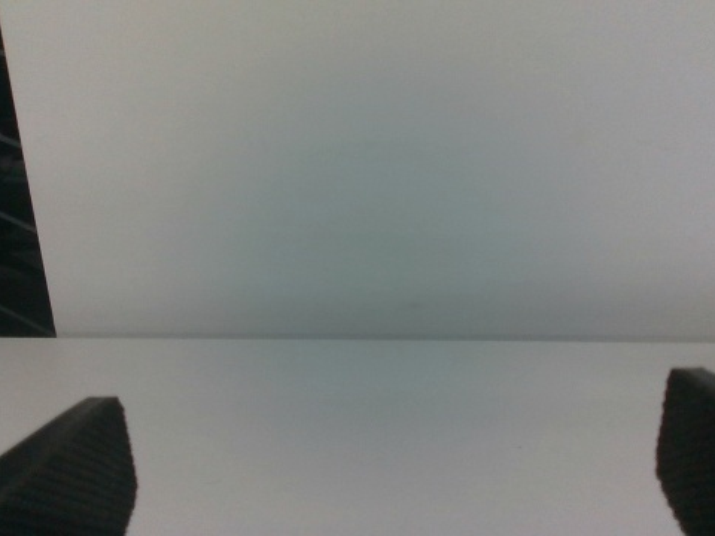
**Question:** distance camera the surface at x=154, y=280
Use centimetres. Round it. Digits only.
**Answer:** 65

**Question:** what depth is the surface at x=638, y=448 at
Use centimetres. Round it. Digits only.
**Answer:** 47

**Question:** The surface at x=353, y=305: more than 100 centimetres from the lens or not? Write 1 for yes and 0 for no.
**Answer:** 0

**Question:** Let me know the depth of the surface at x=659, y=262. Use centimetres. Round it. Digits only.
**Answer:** 64

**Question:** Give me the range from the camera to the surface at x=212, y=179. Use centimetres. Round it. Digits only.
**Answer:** 61

